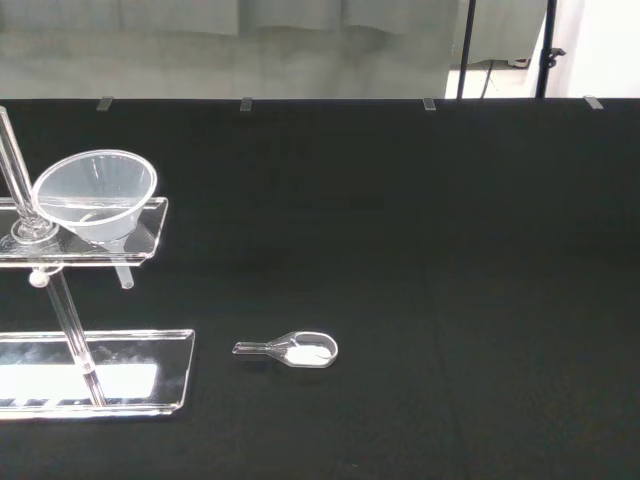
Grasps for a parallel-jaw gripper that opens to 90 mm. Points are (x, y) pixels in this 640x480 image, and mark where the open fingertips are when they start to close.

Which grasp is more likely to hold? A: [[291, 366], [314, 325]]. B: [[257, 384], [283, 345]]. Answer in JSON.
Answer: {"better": "A", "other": "finger_hits_object"}

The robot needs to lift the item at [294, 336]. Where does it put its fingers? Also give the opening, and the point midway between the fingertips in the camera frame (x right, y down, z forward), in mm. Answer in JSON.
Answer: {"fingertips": [[294, 364], [314, 327]], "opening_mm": 53, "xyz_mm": [-18, 108, 629]}

